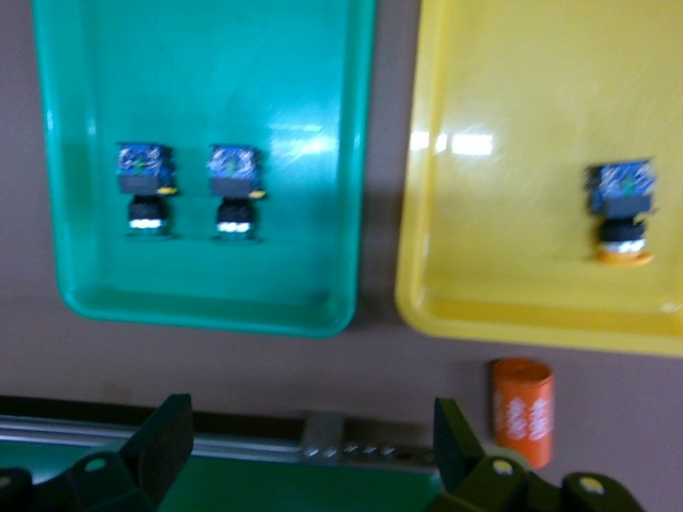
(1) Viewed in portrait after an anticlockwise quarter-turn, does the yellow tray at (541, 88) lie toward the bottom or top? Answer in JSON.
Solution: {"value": "top"}
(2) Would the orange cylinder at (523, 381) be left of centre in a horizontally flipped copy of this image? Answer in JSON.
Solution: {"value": "yes"}
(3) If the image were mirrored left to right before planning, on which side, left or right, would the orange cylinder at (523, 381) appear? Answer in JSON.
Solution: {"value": "left"}
